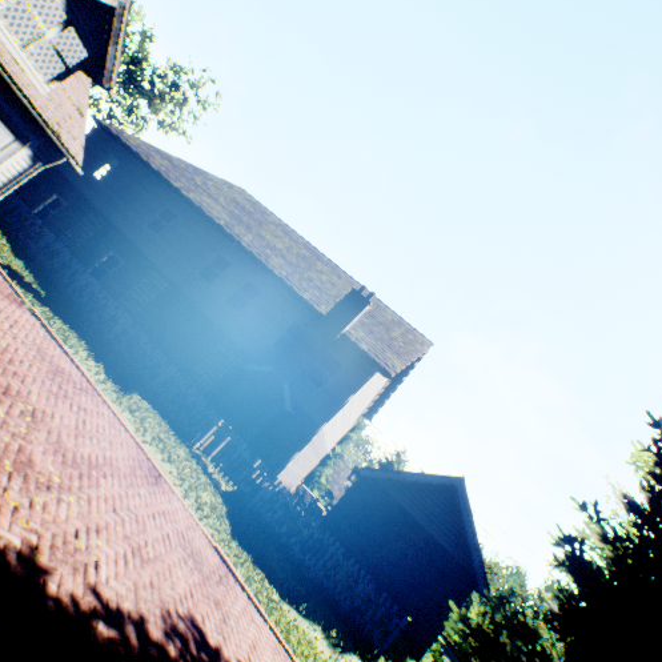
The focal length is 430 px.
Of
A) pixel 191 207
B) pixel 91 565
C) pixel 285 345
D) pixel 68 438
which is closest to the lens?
pixel 91 565

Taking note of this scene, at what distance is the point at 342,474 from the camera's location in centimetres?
6392

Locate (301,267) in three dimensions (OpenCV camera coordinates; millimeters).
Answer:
(-1569, -3266, 21716)

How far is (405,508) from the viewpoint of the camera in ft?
52.0

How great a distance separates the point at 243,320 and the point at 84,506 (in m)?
13.4

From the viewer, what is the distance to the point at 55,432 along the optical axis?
6369 millimetres

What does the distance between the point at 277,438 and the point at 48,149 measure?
1221 cm

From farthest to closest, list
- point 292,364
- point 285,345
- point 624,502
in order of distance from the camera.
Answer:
point 285,345, point 292,364, point 624,502

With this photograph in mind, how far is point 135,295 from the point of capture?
19057 millimetres

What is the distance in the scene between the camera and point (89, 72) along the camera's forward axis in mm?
11567

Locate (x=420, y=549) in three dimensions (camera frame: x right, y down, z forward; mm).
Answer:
(3118, 7771, 15359)

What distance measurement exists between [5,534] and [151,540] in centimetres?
293

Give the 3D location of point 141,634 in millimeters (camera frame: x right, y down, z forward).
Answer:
(-2127, 3395, 4645)

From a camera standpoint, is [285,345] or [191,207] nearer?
[285,345]

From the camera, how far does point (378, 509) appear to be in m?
15.8

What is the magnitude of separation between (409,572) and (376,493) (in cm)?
276

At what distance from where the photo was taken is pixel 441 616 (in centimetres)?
1464

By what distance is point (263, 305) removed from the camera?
18823 mm

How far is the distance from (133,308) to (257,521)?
11.1 meters

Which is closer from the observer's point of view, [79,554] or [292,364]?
[79,554]

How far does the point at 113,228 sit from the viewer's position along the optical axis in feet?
66.9

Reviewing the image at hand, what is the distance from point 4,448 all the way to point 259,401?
1191 centimetres

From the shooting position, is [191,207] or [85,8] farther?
[191,207]
